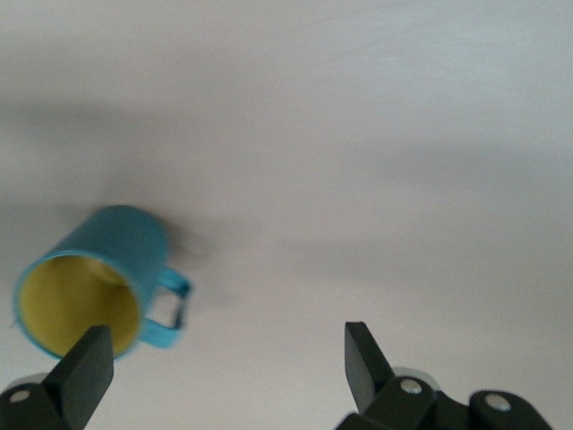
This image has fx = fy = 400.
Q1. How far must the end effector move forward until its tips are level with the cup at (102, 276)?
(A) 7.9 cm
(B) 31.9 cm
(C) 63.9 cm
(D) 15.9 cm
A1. (D) 15.9 cm

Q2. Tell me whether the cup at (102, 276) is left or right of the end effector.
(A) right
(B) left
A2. (B) left

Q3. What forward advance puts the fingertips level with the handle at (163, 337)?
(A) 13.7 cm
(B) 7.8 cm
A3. (A) 13.7 cm

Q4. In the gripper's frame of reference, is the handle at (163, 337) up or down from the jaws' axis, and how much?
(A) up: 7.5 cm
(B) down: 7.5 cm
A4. (B) down: 7.5 cm

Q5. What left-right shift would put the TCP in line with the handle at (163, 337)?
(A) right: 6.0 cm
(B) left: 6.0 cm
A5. (B) left: 6.0 cm

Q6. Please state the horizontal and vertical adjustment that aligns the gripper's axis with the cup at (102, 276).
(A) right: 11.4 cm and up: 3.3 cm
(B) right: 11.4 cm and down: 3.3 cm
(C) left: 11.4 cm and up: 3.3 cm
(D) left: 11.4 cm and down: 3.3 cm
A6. (D) left: 11.4 cm and down: 3.3 cm

